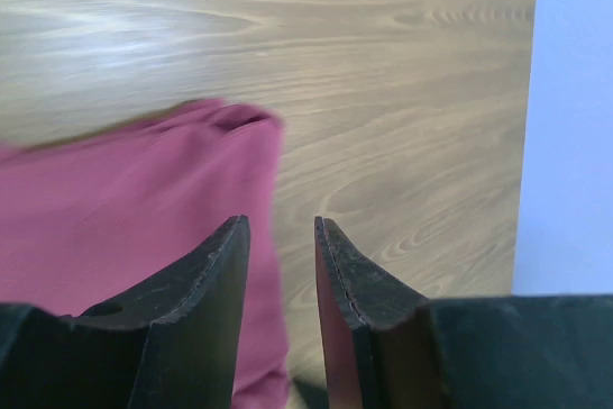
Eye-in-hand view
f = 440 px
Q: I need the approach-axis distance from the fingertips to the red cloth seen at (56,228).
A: 3.8 cm
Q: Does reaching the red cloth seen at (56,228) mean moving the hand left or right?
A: left
